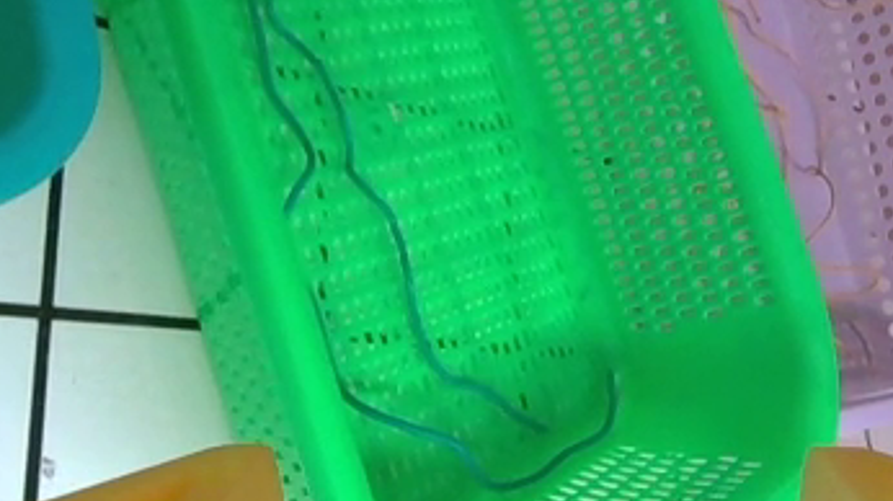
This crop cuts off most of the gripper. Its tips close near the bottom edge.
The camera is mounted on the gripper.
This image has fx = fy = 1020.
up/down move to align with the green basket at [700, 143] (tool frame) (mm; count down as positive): 136
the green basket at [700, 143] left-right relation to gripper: right
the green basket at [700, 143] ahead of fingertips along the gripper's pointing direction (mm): 331
